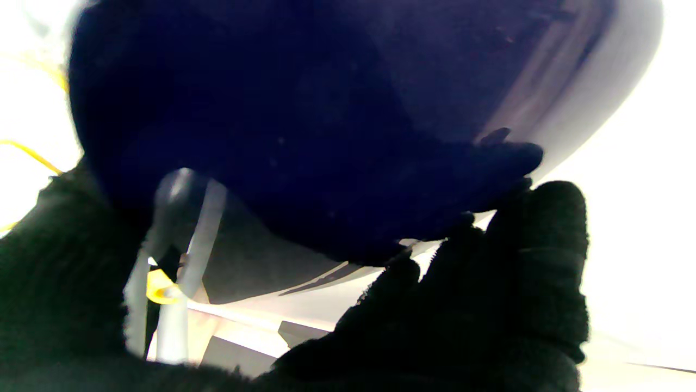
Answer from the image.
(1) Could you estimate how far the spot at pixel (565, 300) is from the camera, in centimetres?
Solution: Around 6.4 centimetres
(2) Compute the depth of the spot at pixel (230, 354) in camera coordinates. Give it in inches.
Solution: Around 22.6 inches
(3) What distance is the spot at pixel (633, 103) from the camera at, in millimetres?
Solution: Around 98 millimetres
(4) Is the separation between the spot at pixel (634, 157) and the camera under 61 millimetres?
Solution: No
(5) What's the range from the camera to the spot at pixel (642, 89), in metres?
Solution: Around 0.094 metres
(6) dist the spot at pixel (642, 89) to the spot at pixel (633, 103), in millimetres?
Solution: Around 5 millimetres
